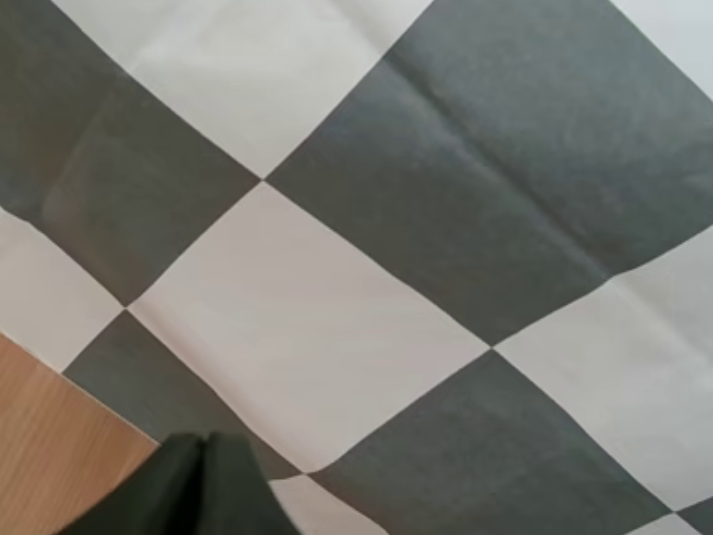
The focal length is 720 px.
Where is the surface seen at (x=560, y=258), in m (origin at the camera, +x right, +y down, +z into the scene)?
(0.096, -0.004, 0.349)

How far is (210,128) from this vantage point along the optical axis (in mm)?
321

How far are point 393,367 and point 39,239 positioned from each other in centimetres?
22.1

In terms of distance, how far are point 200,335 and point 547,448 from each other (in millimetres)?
211

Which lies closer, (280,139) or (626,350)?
(280,139)

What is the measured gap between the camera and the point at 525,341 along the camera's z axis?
0.386 m

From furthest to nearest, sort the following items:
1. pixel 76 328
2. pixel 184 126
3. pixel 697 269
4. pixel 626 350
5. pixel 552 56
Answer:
pixel 76 328
pixel 626 350
pixel 697 269
pixel 184 126
pixel 552 56

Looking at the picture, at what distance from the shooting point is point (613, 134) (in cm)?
31.3

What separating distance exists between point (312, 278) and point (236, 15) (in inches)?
5.43

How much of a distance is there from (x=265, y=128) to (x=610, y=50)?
5.78 inches

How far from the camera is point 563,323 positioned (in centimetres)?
37.6

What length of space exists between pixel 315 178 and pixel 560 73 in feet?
0.372

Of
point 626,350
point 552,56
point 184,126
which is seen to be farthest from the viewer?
point 626,350

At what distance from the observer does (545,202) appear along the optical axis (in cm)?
33.2

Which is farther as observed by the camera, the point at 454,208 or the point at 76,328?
the point at 76,328

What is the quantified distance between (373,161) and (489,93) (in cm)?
5.8

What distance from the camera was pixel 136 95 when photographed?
317 mm

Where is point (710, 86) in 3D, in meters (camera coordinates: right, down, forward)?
(0.144, -0.074, 0.304)

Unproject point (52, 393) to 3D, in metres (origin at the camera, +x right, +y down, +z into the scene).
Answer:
(-0.200, 0.083, 0.456)

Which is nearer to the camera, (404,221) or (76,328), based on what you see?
(404,221)

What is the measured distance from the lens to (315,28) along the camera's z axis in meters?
0.296

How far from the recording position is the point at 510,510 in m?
0.457

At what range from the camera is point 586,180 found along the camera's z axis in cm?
32.4
